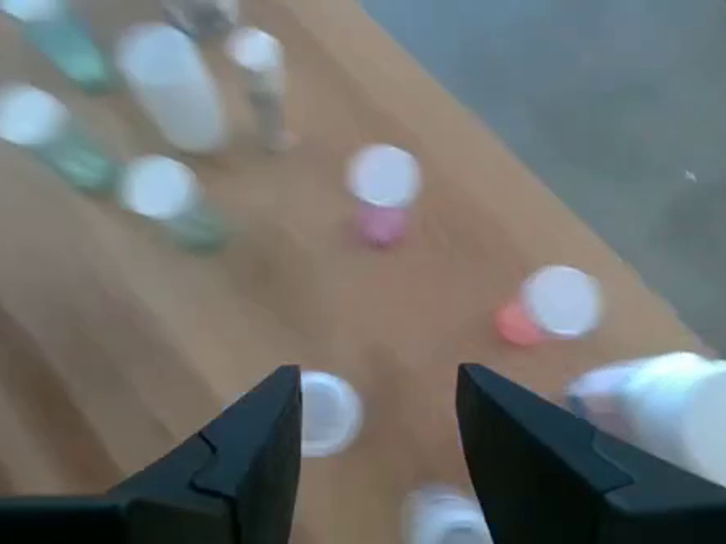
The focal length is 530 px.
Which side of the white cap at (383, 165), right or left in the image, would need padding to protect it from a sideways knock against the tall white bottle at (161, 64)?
left
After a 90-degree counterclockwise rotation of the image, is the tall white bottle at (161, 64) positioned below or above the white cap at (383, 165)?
below
